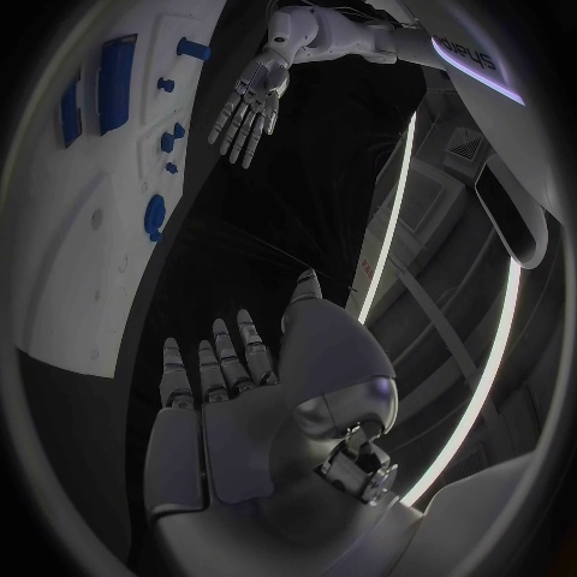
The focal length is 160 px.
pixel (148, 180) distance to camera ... 20.0 cm.
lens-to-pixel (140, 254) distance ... 25.3 cm.
